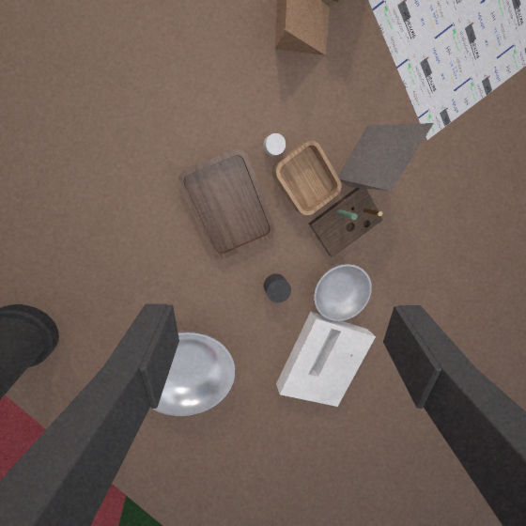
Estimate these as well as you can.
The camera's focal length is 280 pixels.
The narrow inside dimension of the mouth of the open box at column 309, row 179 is 0.06 meters.
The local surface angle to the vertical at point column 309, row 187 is 90 deg.
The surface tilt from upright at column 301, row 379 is 90 deg.
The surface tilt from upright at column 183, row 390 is 57 deg.
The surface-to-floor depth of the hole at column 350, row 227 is 0.01 meters.
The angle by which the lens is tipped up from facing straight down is 20 deg.
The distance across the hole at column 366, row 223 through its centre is 0.01 meters.
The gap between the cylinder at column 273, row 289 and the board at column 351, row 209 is 0.08 meters.
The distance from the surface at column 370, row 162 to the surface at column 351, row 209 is 0.08 meters.
